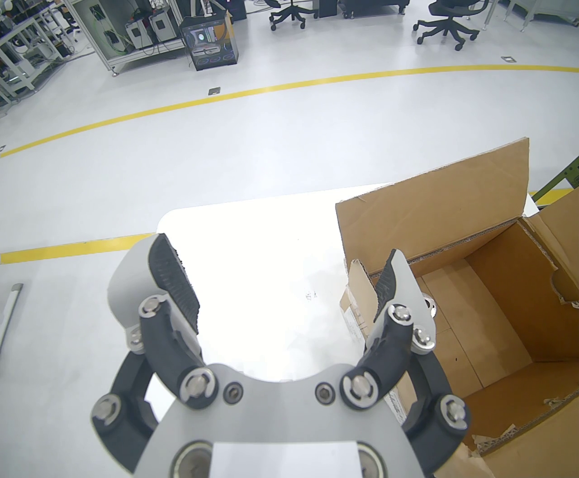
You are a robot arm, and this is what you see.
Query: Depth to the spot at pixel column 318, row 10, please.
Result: 8.6 ft.
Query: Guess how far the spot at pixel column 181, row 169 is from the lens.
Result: 5.1 ft.
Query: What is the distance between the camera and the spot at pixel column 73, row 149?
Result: 6.1 ft.
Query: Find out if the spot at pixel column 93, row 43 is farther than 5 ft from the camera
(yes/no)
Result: Yes.
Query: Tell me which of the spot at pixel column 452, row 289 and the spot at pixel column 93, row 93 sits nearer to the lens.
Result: The spot at pixel column 452, row 289.
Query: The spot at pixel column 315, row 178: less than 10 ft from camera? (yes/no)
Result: Yes.
